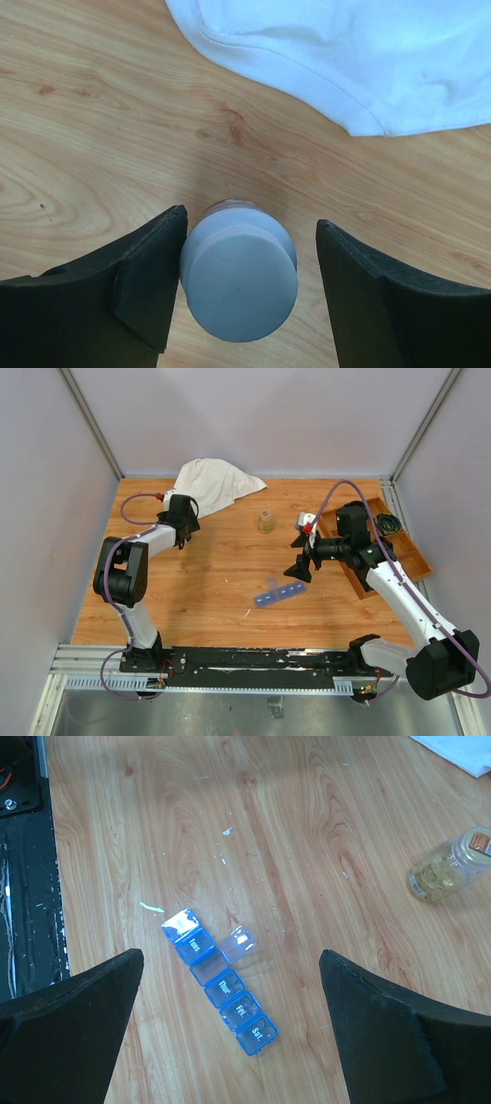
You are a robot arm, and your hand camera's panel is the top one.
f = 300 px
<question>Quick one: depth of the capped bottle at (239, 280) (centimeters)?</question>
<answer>About 10.0 cm</answer>
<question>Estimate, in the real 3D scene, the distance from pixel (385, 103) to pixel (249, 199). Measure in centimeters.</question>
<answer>About 10.6 cm</answer>
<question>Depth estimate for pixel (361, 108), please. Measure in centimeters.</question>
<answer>About 18.9 cm</answer>
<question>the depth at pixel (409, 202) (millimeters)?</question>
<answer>About 199 mm</answer>
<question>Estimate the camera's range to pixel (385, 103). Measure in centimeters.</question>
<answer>About 18.9 cm</answer>
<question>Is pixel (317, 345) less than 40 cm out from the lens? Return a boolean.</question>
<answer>True</answer>
